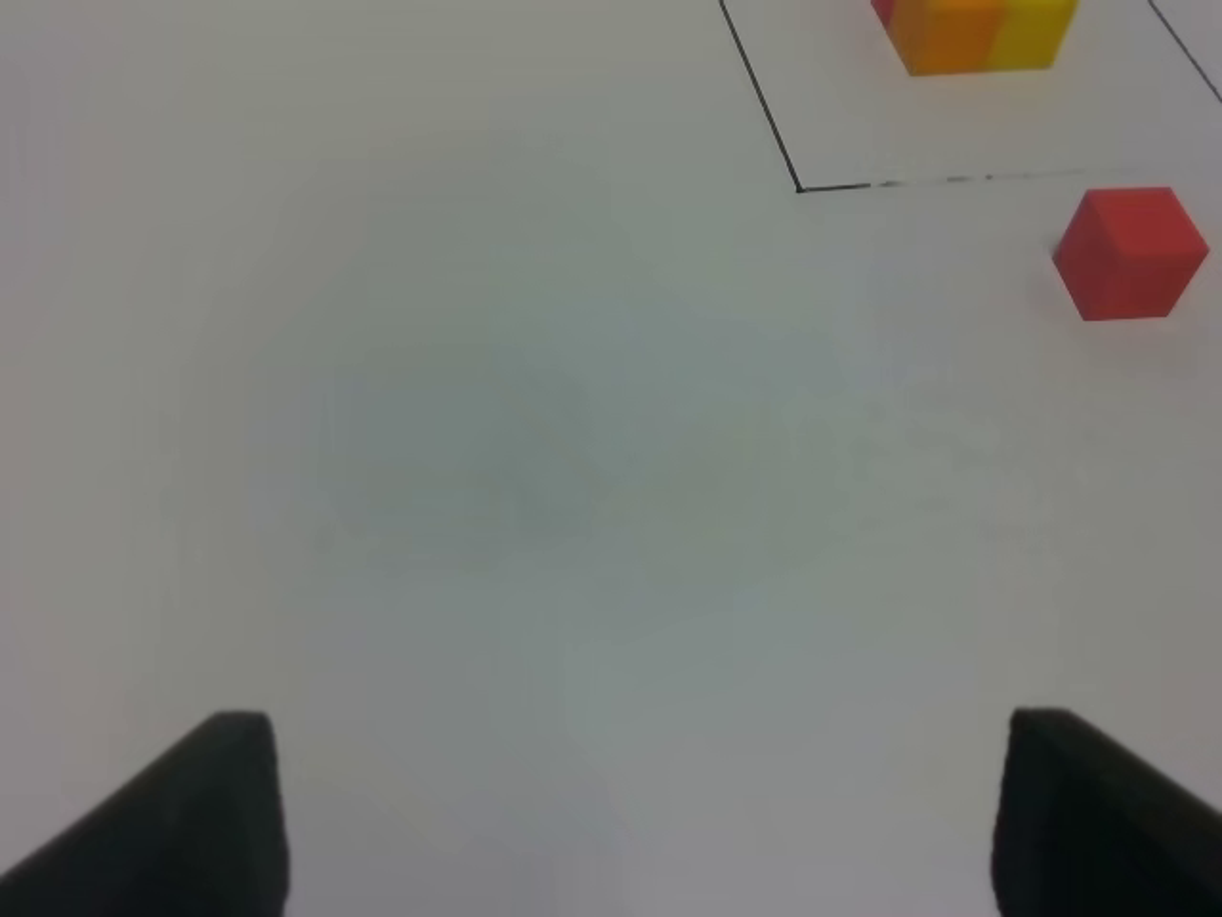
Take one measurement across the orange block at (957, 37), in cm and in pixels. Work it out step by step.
Real span ≈ 5.2 cm
Endpoints: (892, 37), (995, 37)
Span in the image = 995 - 892 = 103 px
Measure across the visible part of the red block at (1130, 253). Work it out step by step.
Real span ≈ 5.4 cm
Endpoints: (1129, 190), (1133, 318)
Span in the image = √((1133 - 1129)² + (318 - 190)²) = 128 px
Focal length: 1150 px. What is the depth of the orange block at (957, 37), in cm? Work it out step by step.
Distance from the camera = focal length × real span / span in the image = 1150 × 5.2 / 103 = 58.1 cm
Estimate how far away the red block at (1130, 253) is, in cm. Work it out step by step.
Distance from the camera = focal length × real span / span in the image = 1150 × 5.4 / 128 = 48.5 cm
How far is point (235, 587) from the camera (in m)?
0.399
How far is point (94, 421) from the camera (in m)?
0.438
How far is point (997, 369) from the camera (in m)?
0.483
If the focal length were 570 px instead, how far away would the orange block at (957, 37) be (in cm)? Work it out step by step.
Distance from the camera = focal length × real span / span in the image = 570 × 5.2 / 103 = 28.8 cm
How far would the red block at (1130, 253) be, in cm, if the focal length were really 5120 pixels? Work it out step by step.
Distance from the camera = focal length × real span / span in the image = 5120 × 5.4 / 128 = 216.0 cm
